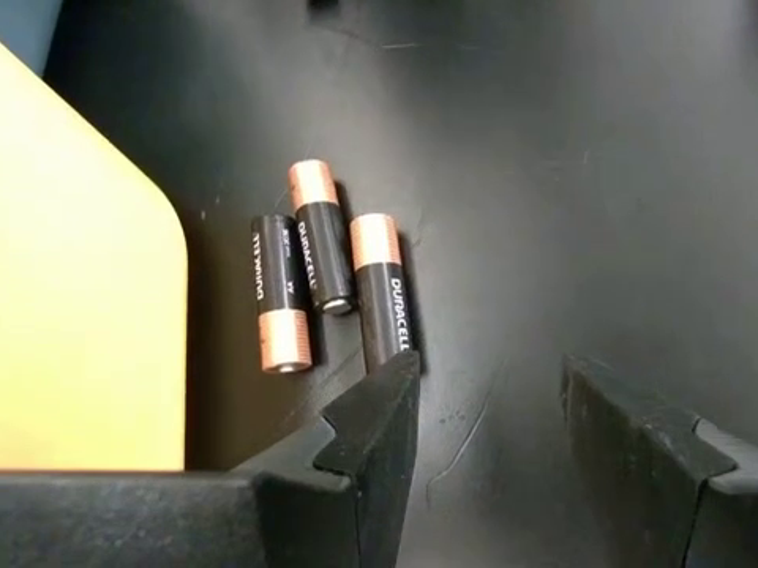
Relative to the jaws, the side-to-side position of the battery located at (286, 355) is 5.6 centimetres to the left.
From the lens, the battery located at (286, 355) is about 14.8 centimetres away.
